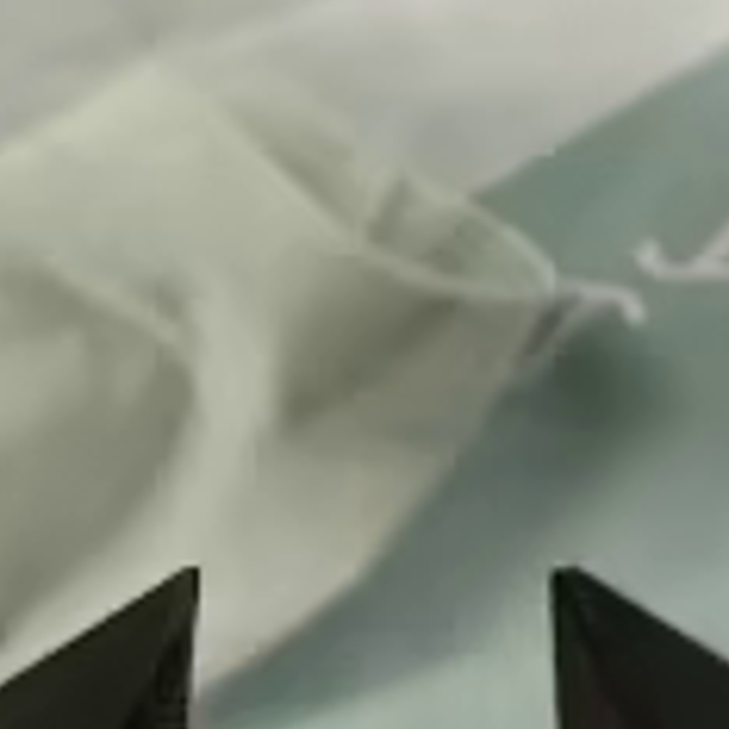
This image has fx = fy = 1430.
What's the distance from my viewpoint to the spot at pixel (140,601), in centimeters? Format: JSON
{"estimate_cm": 17.9}
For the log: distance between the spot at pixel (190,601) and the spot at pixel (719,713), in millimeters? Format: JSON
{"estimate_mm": 69}
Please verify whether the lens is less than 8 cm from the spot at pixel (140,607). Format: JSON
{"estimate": false}
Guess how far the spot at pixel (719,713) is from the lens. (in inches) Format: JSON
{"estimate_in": 5.7}
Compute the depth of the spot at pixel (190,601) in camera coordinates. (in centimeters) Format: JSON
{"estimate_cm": 18.2}
